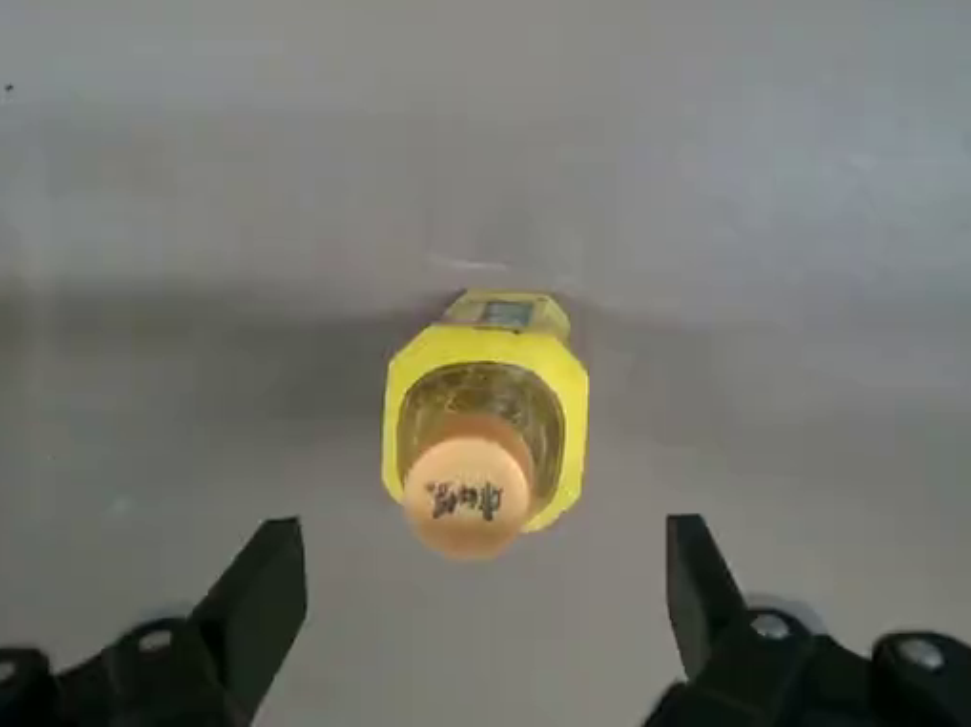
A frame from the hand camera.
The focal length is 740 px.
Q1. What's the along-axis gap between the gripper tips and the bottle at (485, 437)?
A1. 11mm forward.

